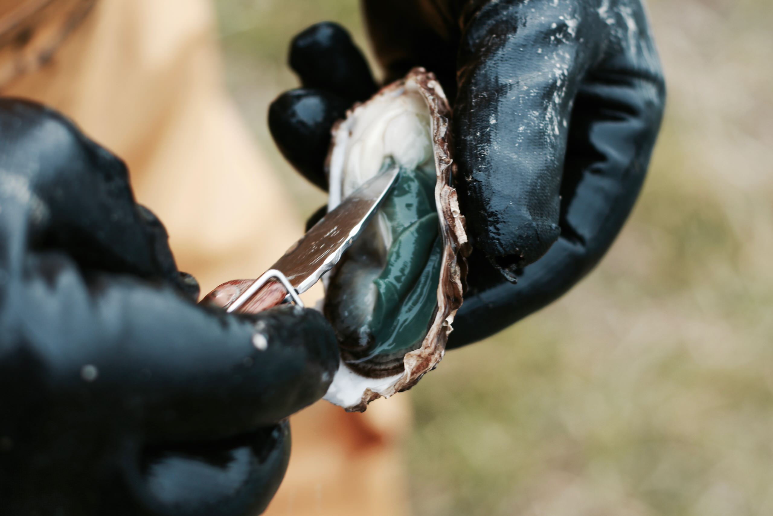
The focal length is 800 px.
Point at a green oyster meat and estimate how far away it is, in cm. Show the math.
Pixel: (389, 276)
Endpoints: (369, 367), (420, 168)
Span in pixels = sqrt((420 - 369)**2 + (367 - 168)**2) = 205 px
Real span ~ 6.2 cm
Distance = focal length * real span / span in pixels = 800 * 6.2 / 205 = 24.2 cm
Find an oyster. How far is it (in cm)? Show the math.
Pixel: (395, 244)
Endpoints: (383, 395), (411, 70)
Span in pixels = sqrt((411 - 383)**2 + (395 - 70)**2) = 326 px
Real span ~ 9.9 cm
Distance = focal length * real span / span in pixels = 800 * 9.9 / 326 = 24.3 cm
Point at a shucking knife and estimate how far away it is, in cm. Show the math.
Pixel: (308, 253)
Endpoints: (229, 312), (399, 171)
Span in pixels = sqrt((399 - 229)**2 + (312 - 171)**2) = 221 px
Real span ~ 5.7 cm
Distance = focal length * real span / span in pixels = 800 * 5.7 / 221 = 20.6 cm
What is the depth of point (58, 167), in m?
0.16
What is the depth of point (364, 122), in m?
0.27
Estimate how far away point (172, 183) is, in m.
0.30
